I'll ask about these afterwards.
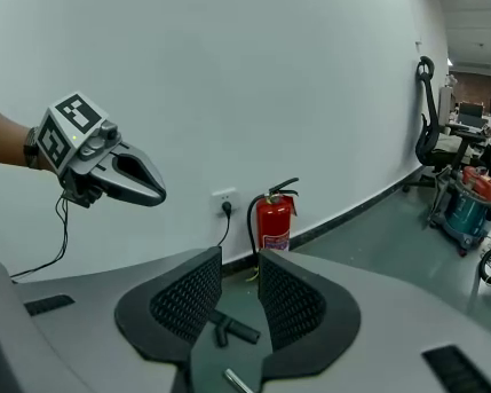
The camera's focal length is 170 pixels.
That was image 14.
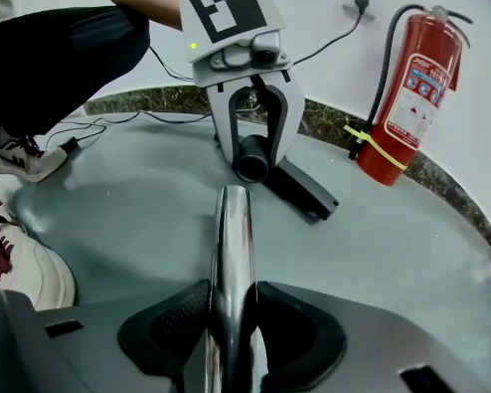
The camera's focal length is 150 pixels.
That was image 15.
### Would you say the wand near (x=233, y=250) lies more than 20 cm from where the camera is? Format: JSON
{"estimate": false}

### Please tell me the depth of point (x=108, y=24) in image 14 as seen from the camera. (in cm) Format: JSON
{"estimate_cm": 24.0}

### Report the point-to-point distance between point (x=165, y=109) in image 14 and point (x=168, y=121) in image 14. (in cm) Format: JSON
{"estimate_cm": 3.4}

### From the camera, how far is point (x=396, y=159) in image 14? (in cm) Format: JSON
{"estimate_cm": 114.9}

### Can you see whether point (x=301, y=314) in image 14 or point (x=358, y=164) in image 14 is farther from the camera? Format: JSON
{"estimate": "point (x=358, y=164) in image 14"}

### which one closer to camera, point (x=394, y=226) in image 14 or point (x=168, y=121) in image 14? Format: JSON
{"estimate": "point (x=168, y=121) in image 14"}

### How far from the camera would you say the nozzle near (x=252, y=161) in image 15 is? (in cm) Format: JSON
{"estimate_cm": 17.6}

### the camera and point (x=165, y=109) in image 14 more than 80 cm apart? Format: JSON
{"estimate": false}

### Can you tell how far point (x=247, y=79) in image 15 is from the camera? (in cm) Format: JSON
{"estimate_cm": 14.1}

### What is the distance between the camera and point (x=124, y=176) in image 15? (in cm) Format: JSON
{"estimate_cm": 23.0}

